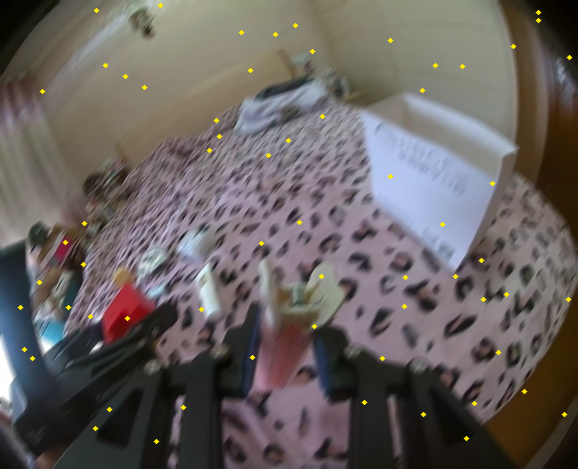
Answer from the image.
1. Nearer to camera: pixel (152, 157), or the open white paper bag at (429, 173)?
The open white paper bag at (429, 173).
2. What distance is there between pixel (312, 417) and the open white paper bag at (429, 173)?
12.3 inches.
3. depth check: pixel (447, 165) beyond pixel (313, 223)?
No.
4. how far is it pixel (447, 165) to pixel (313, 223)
10.0 inches.
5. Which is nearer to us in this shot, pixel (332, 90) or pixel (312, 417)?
Pixel (312, 417).
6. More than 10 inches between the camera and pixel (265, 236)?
Yes.
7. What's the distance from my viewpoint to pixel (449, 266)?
10.2 inches.
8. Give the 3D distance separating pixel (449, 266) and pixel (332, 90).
77.0 inches.
